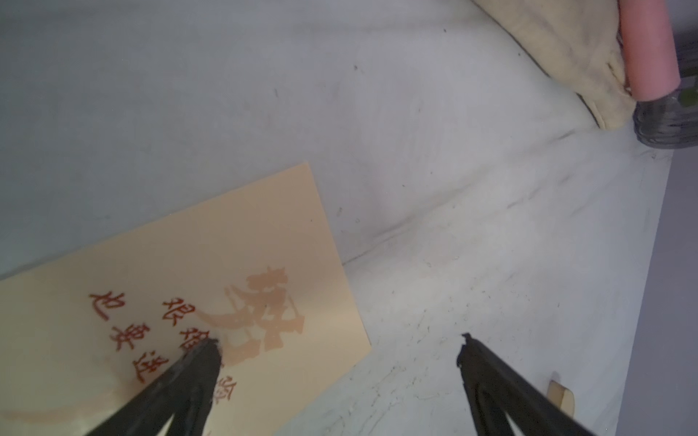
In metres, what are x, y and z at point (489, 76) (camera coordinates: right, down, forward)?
(0.092, -0.081, 0.153)

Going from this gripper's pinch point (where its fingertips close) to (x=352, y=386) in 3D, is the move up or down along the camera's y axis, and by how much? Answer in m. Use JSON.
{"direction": "down", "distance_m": 0.034}

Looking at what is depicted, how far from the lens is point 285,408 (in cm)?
11.2

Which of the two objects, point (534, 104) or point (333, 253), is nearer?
point (333, 253)

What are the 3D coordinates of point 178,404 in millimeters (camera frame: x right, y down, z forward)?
(-49, 54, 74)

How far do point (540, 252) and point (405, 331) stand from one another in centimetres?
15.0

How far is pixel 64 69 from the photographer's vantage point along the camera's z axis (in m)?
0.070

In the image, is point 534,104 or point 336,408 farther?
point 534,104

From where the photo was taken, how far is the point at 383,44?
116mm

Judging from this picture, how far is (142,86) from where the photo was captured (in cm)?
7.8

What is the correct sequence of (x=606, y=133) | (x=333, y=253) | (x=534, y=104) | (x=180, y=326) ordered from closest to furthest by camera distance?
(x=180, y=326)
(x=333, y=253)
(x=534, y=104)
(x=606, y=133)

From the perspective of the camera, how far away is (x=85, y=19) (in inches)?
2.78

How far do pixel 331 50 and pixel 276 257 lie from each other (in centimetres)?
8.6

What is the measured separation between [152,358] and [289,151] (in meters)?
0.086

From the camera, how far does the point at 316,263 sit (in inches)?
4.42

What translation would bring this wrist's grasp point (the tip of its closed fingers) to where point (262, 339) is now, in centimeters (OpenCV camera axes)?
(-3.5, -0.1, 0.9)

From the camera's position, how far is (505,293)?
0.616ft

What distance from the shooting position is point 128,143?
0.078m

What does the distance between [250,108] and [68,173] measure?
5.7 centimetres

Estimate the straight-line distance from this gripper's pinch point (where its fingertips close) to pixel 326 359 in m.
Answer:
0.030

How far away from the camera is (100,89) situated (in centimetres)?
7.4

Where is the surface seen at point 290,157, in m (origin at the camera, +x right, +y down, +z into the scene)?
(-0.022, -0.022, 0.102)

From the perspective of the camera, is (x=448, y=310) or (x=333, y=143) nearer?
(x=333, y=143)

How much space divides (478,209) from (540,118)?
0.091 m

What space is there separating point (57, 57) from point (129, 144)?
0.026m

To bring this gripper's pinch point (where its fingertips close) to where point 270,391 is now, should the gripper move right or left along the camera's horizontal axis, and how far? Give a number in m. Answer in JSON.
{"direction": "left", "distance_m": 0.032}

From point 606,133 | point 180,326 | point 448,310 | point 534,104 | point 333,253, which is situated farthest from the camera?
point 606,133
